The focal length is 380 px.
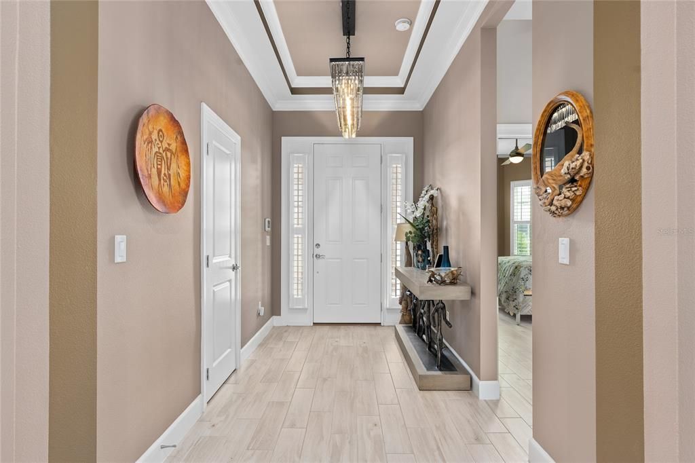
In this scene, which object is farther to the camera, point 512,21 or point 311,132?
point 311,132

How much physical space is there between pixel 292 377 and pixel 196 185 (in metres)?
1.77

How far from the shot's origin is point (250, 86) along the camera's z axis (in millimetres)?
3930

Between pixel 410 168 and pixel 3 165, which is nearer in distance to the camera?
pixel 3 165

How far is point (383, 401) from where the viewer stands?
2.77 metres

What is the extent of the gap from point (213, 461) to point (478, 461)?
55.4 inches

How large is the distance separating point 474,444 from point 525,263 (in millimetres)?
3673

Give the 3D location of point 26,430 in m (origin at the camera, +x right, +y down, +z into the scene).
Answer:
(-0.58, 0.36, 0.69)

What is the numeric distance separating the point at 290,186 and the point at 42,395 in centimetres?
449

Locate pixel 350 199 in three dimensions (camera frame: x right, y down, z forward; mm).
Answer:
(41, -420, 5109)

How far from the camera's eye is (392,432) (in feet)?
7.66

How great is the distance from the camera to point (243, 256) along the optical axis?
3.70 metres

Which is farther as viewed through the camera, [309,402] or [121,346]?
[309,402]

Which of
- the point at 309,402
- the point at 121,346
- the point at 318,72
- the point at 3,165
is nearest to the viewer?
the point at 3,165

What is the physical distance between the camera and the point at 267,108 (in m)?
4.77

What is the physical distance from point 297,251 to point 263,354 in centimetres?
159

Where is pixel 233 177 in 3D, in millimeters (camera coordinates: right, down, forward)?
(-993, -471, 3357)

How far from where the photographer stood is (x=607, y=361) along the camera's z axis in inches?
57.7

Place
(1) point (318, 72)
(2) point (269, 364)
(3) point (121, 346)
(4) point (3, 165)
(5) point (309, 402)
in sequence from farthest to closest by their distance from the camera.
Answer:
(1) point (318, 72)
(2) point (269, 364)
(5) point (309, 402)
(3) point (121, 346)
(4) point (3, 165)

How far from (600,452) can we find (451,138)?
2817 millimetres

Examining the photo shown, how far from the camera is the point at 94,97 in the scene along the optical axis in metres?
1.51

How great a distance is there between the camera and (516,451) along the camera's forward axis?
2152mm

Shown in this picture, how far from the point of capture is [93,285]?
1.50 metres
